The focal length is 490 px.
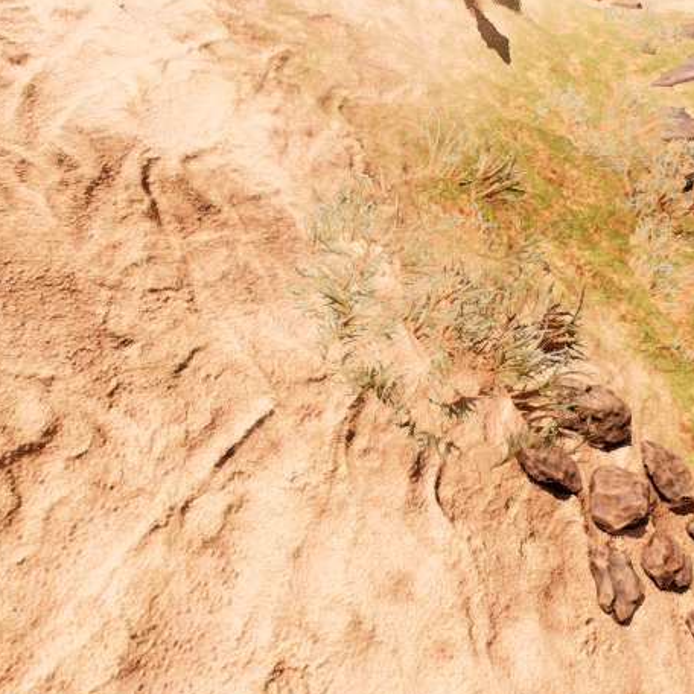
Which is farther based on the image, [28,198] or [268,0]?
[268,0]

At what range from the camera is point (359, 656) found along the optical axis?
108cm

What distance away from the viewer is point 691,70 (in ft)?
8.64

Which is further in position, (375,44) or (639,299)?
(375,44)

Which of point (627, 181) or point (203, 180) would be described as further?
point (627, 181)

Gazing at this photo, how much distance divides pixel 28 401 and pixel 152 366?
0.81 feet

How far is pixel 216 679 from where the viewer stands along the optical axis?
98 cm

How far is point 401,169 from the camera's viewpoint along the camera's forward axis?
1666 mm

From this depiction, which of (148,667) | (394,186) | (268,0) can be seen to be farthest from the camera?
(268,0)

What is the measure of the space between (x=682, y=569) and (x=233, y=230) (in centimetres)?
158

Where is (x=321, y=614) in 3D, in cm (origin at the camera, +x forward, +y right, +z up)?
(107, -5, -54)

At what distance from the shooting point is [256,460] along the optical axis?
1170mm

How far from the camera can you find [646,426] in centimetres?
163

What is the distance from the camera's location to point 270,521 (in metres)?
1.11

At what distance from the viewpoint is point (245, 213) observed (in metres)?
1.44

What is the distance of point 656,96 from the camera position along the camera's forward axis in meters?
2.59

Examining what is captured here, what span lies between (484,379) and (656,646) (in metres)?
0.78

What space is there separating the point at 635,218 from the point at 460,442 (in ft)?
5.01

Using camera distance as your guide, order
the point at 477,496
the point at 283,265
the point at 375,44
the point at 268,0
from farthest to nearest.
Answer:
the point at 375,44 → the point at 268,0 → the point at 283,265 → the point at 477,496

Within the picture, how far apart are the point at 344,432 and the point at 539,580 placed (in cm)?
61

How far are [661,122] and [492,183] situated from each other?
1240 millimetres

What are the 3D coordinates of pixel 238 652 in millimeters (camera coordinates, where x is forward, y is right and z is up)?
(1013, -210, -586)

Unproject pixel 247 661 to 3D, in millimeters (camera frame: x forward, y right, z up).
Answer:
(1009, -192, -600)
